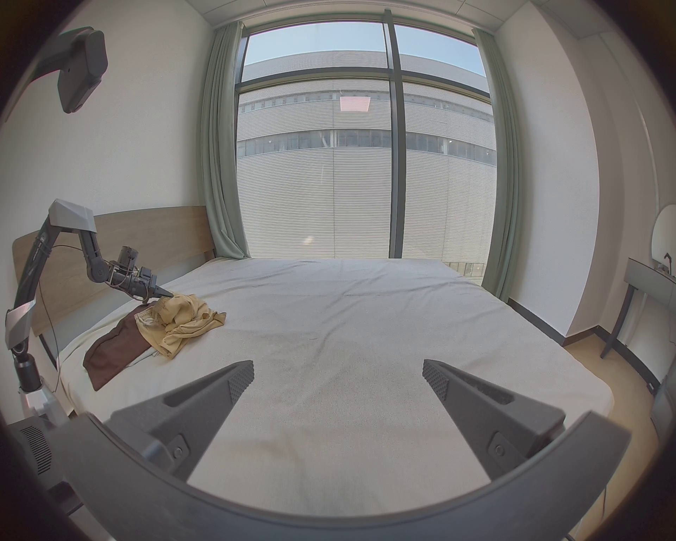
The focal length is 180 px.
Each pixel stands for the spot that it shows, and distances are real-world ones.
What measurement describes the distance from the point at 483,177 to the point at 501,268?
2.643ft

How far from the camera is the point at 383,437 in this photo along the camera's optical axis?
0.247 metres

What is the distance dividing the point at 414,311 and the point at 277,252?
129.0cm

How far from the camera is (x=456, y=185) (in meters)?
1.268

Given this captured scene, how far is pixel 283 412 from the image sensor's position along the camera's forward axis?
0.301 metres

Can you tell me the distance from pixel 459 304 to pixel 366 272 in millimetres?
564

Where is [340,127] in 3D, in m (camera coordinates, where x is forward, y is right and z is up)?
(1.273, 0.026, 1.188)

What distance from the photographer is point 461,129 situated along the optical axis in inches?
43.95

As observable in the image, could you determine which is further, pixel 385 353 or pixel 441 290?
pixel 441 290

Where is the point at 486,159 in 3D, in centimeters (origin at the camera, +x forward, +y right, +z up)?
(115.9, 131.1, 97.9)

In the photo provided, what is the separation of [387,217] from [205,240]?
5.199 feet

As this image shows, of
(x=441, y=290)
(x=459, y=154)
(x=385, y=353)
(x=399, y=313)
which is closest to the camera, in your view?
(x=385, y=353)

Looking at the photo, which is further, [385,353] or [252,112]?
[252,112]

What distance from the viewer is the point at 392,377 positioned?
1.237ft

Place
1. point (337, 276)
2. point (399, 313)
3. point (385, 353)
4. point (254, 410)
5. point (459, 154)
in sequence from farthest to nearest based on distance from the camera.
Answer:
point (459, 154) > point (337, 276) > point (399, 313) > point (385, 353) > point (254, 410)

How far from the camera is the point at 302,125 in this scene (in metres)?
1.270

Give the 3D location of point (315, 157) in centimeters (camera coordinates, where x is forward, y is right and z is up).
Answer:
(135.8, -18.0, 93.3)

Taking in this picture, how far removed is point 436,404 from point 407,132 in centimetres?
167.2

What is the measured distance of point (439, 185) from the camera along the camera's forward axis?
4.218ft

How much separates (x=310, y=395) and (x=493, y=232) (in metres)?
1.756

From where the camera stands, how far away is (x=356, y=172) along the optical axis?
1392 millimetres

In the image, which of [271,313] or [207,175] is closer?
[271,313]

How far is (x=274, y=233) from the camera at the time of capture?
60.58 inches
